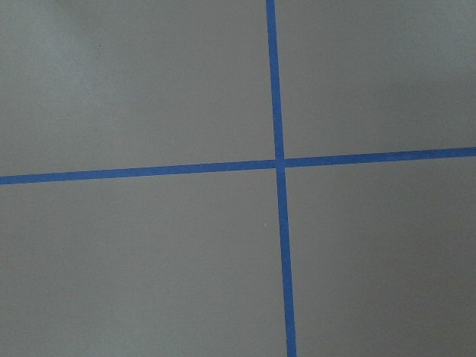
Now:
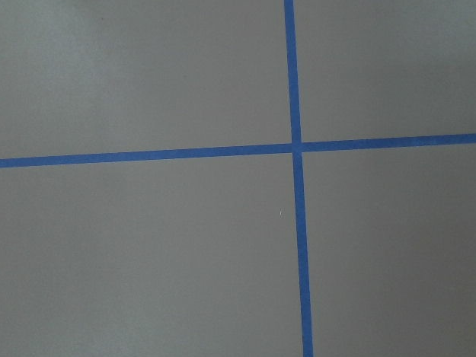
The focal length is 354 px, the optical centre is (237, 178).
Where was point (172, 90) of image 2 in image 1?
[164, 111]
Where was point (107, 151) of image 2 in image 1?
[104, 168]
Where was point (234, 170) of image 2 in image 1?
[222, 185]
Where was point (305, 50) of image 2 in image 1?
[286, 73]
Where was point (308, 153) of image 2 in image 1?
[290, 168]
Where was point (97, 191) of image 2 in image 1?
[94, 205]
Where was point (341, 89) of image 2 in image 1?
[320, 109]
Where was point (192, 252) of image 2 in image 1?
[182, 262]
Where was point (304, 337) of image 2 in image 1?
[288, 342]
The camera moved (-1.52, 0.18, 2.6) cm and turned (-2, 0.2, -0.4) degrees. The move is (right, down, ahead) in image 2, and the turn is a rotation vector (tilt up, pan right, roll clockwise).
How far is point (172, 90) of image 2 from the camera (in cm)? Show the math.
Same point in image 1: (164, 111)
Lens distortion: small
Corrected for the turn = (164, 111) rotated by (2, -0.2, 0.4) degrees = (163, 98)
Shift in x = 163 - 172 = -9 px, too small to triangulate
Estimated depth: about 37.9 cm
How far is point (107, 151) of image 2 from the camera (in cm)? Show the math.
Same point in image 1: (104, 168)
Lens distortion: small
Corrected for the turn = (104, 168) rotated by (2, -0.2, 0.4) degrees = (102, 155)
Shift in x = 102 - 107 = -5 px, too small to triangulate
Estimated depth: about 38.2 cm
